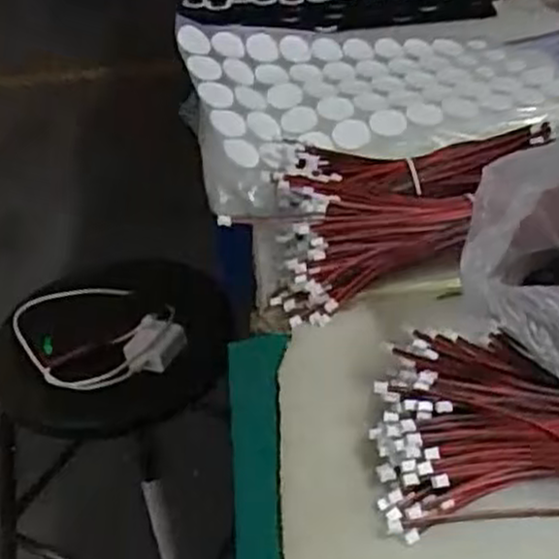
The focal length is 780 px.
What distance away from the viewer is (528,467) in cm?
36.8

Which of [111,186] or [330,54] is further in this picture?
[111,186]

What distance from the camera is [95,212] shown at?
1710 mm

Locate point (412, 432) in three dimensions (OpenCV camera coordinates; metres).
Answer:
(0.063, 0.072, 0.369)

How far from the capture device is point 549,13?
863mm

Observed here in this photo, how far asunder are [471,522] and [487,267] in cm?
11.7

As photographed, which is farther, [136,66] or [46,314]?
[136,66]

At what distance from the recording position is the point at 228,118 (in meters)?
0.579

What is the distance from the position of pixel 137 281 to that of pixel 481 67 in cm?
61.3

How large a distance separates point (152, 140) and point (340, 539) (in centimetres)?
143.3

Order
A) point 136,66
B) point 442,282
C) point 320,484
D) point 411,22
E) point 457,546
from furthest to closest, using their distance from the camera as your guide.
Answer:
1. point 136,66
2. point 411,22
3. point 442,282
4. point 320,484
5. point 457,546

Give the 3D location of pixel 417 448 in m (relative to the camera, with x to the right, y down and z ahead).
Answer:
(0.065, 0.079, 0.366)

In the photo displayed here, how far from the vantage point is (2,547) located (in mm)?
1177

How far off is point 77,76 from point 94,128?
118 mm

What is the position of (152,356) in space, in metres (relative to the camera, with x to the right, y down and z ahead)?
(-0.152, 0.092, 0.942)

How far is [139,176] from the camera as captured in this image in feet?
5.435

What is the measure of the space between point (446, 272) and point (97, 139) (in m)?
1.291

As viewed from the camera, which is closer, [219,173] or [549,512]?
[549,512]

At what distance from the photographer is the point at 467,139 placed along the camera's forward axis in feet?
1.875

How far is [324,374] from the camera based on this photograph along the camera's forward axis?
0.440 m

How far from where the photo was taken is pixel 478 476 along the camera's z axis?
36.6 centimetres

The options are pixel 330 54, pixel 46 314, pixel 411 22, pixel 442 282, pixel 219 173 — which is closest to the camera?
pixel 442 282

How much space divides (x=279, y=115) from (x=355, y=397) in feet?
0.877
